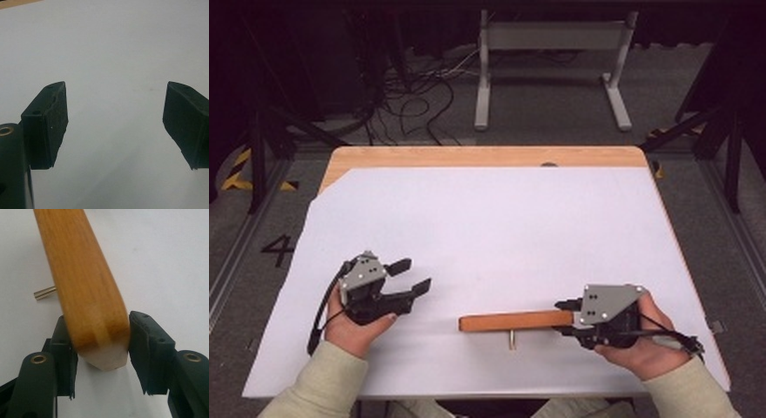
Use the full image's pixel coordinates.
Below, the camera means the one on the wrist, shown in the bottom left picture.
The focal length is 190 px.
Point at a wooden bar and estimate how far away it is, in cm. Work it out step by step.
Position in the image: (83, 282)
Opposite edges: (58, 293), (113, 278)
Size in the image = √((113 - 58)² + (293 - 278)²) = 57 px
True size ≈ 2.3 cm
Distance = focal length · true size / size in the image = 190 · 2.3 / 57 = 7.7 cm
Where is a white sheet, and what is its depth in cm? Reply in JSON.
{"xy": [199, 266], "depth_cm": 26.9}
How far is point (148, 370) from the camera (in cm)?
7.6
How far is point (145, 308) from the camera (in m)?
0.214
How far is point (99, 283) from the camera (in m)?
0.074
